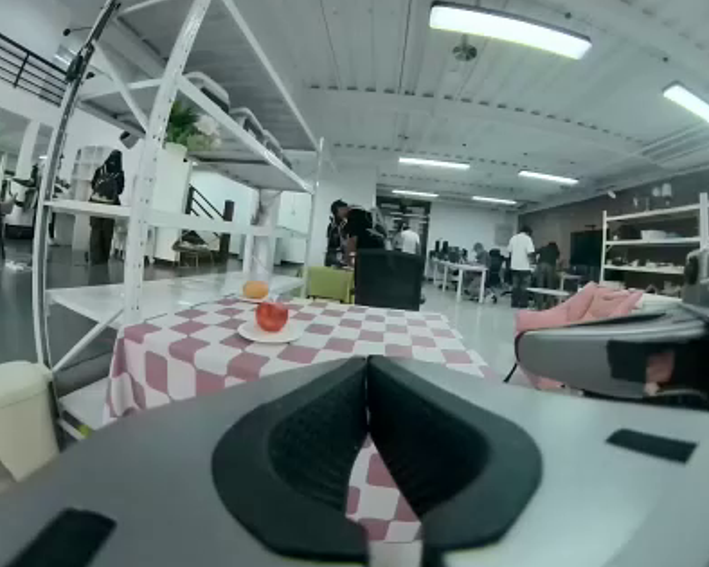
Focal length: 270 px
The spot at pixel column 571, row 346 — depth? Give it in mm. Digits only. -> 126
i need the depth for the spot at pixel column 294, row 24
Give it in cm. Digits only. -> 170.2
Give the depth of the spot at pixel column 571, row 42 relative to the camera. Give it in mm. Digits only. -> 1070
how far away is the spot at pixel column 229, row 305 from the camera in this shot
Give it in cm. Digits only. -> 83.6
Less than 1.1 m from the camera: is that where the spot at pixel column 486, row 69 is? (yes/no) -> No.
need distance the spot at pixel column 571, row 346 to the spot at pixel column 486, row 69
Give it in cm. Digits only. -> 314.5
